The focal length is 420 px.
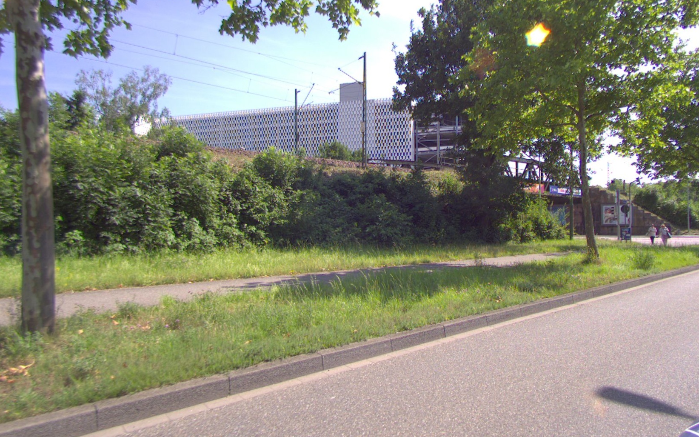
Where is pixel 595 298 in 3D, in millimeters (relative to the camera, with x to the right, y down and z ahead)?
(4988, 1567, 8430)

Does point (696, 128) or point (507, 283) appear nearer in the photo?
point (507, 283)

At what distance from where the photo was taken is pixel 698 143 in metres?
25.1

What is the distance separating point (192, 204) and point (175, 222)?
7.04 ft

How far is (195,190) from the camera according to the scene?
1688 cm

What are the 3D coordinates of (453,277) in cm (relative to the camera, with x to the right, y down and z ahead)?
(248, 134, 996)

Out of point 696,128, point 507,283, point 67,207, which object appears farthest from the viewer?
point 696,128

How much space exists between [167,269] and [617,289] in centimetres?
1113

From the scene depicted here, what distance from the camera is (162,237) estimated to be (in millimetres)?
13711

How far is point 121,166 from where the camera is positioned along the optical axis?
1432 centimetres

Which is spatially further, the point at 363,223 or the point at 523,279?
the point at 363,223

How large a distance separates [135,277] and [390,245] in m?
13.2

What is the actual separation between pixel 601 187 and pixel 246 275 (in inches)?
2340

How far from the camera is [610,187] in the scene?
57.7 metres

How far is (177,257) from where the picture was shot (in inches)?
511

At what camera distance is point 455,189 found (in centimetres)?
3117

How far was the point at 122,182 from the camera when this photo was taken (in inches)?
584

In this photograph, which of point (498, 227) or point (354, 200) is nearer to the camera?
point (354, 200)

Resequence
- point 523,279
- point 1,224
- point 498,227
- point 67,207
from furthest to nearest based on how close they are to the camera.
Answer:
point 498,227
point 67,207
point 1,224
point 523,279

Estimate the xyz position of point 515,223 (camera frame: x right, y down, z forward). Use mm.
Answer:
(11567, 308, 29128)

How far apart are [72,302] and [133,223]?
284 inches

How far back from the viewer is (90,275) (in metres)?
10.7

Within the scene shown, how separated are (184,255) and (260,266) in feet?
12.7
